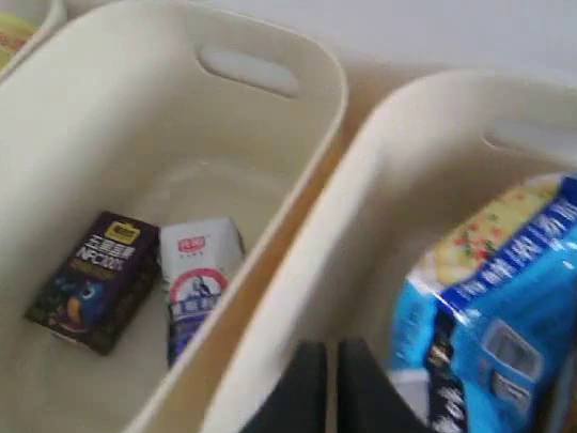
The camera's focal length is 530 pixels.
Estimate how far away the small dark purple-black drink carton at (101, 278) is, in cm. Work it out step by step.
True span ≈ 8.8 cm
Edges: (64, 338), (138, 220)
Span in the image = √((138 − 64)² + (338 − 220)²) = 139 px
Distance = focal length × true span / span in the image = 530 × 8.8 / 139 = 33.6 cm
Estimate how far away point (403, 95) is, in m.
0.256
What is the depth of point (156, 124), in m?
0.362
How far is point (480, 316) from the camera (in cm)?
21.7
